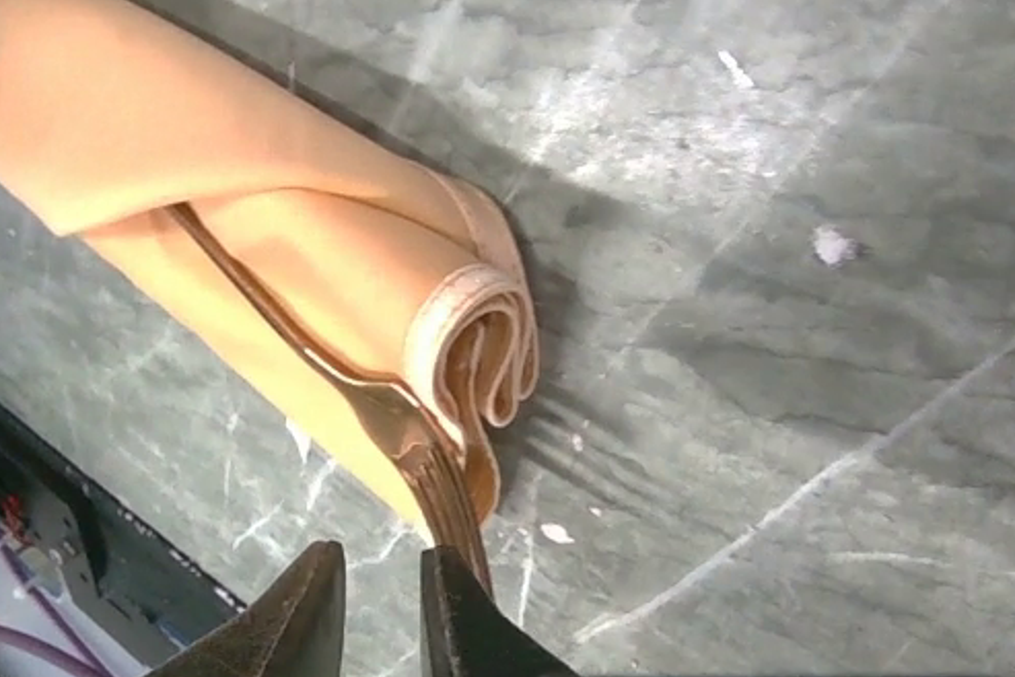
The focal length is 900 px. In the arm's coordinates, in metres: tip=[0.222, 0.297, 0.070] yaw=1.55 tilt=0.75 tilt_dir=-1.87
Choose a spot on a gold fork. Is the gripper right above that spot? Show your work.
Gold fork: at (404, 431)
Going straight down, the gripper lands at: (584, 404)
Offset right in the image ~ -0.023 m
Offset up in the image ~ -0.001 m
Image right, in the arm's axes = (cos(yaw), sin(yaw)) = (cos(1.55), sin(1.55)) = (0.021, 1.000)
Image up, in the arm's axes = (-sin(yaw), cos(yaw)) = (-1.000, 0.021)
Move = offset right * image right + offset up * image up = -0.023 * (0.021, 1.000) + (-0.001) * (-1.000, 0.021) = (0.001, -0.023) m
Goal = tip + move = (0.222, 0.297) + (0.001, -0.023) = (0.223, 0.274) m
Length of the move = sqrt(0.001**2 + (-0.023)**2) = 0.023 m
Lined up (within 0.02 m)? 0.023 >= 0.02, so no
